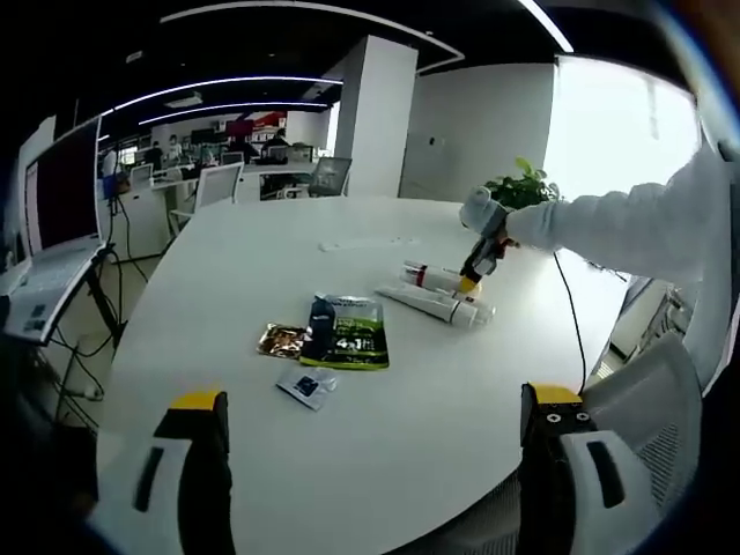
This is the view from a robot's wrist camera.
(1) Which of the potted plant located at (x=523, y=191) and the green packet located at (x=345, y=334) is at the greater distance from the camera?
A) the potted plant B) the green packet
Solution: A
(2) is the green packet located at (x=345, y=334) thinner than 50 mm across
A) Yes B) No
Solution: B
